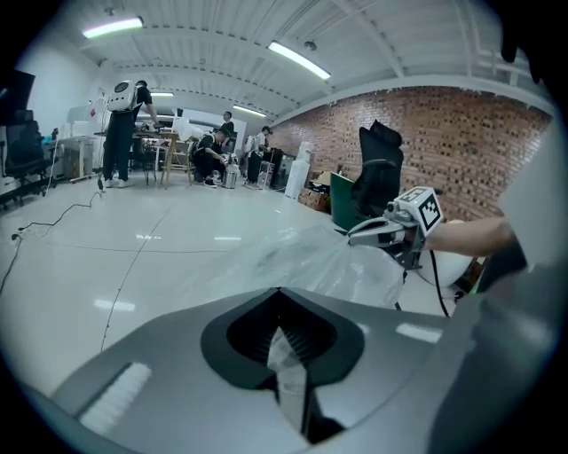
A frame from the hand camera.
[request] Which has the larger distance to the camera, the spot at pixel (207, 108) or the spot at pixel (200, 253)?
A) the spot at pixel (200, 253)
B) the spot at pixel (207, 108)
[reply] B)
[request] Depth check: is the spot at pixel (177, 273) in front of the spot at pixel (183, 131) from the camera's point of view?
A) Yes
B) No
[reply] A)
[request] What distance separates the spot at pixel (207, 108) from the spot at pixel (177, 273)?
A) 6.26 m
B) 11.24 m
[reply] A)
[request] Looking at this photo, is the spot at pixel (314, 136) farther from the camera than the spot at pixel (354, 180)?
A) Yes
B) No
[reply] A)
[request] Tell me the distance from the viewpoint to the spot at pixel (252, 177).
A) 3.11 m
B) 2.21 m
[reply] A)
